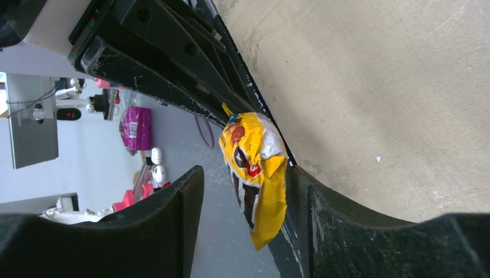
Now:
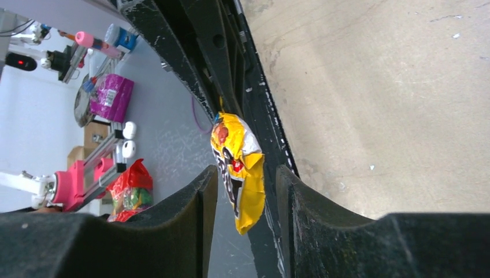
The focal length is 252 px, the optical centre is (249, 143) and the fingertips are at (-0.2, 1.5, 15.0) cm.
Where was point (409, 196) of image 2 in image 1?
[430, 188]
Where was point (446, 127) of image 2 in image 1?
[461, 90]
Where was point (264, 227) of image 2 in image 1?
[282, 240]
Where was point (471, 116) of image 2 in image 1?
out of view
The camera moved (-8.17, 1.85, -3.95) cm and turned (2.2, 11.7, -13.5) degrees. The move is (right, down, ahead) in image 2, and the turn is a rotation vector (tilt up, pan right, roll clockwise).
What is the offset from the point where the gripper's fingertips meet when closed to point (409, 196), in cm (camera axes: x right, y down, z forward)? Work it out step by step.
Match in image 1: (430, 188)
Lens distortion: small
Without the rotation = (430, 188) rotated by (-2.2, -11.7, 13.5) degrees = (348, 224)
Disparity in x = 348 − 409 = -61 px
Pixels from centre = 348 − 249 = 99 px
Depth = (focal length × move right − pixels from centre × move ahead) / disparity = (252 × (-8.17) − 99 × (-3.95)) / (-61) = (-2058.84 − (-391.05)) / (-61) = -1667.79 / (-61) = 27.3 cm
Right of the camera ≈ 17.6 cm
Down from the camera ≈ 5.8 cm
From the fingertips = (right, down, depth) − fingertips = (17.6, 5.8, 27.3) − (-0.2, 1.5, 15.0) = (17.8, 4.3, 12.3) cm
Is that point where the fingertips would close? no
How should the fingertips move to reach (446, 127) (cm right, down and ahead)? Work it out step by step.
Match in image 1: (461, 90)
Lens distortion: small
Without the rotation = (461, 90) rotated by (-2.2, -11.7, 13.5) degrees = (389, 145)
Disparity in x = 389 − 446 = -57 px
Pixels from centre = 389 − 249 = 140 px
Depth = (focal length × move right − pixels from centre × move ahead) / disparity = (252 × (-8.17) − 140 × (-3.95)) / (-57) = (-2058.84 − (-553)) / (-57) = -1505.84 / (-57) = 26.4 cm
Right of the camera ≈ 21.0 cm
Down from the camera ≈ -1.7 cm
From the fingertips = (right, down, depth) − fingertips = (21.0, -1.7, 26.4) − (-0.2, 1.5, 15.0) = (21.2, -3.2, 11.4) cm
Is that point where the fingertips would close? no
